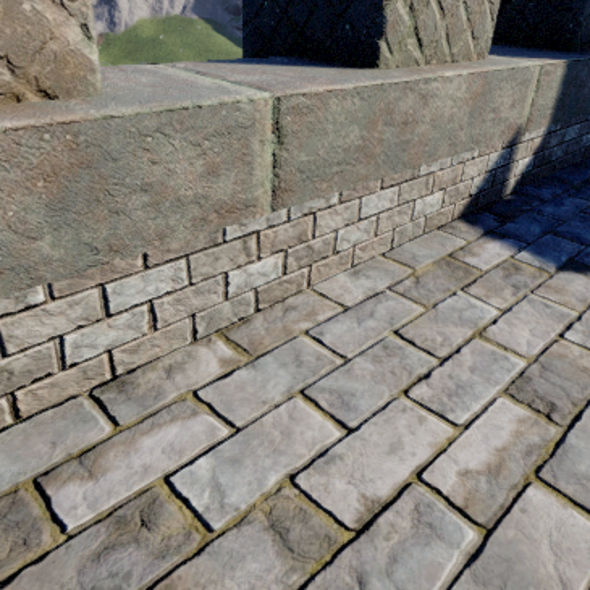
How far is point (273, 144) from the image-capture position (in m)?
2.23

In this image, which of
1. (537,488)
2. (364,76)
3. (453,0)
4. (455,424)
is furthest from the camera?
(453,0)

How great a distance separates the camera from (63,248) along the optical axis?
175cm

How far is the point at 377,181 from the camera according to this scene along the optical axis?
9.51 feet

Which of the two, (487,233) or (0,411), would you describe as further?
(487,233)

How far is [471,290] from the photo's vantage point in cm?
293

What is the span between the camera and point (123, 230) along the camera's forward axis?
188cm

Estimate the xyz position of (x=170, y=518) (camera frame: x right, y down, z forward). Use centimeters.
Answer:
(-39, 69, 165)

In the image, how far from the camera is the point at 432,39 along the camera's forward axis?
315cm

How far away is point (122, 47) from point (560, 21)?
3252 inches

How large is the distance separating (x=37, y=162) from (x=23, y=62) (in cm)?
39

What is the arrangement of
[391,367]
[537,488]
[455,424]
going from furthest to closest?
[391,367] → [455,424] → [537,488]

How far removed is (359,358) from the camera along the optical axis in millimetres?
2325

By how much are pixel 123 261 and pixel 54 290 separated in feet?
0.86

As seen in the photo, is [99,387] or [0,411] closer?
[0,411]

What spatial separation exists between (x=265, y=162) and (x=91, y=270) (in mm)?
860

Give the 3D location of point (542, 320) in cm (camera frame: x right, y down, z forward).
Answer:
(129, 13, 268)

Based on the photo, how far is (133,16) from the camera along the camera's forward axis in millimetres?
76869

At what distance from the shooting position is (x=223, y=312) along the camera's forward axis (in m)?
2.45

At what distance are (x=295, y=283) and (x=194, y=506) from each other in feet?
4.39

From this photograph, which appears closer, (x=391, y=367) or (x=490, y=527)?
(x=490, y=527)

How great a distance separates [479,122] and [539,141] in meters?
1.24

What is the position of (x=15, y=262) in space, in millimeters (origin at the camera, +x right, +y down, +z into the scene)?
(-890, -108, 1661)
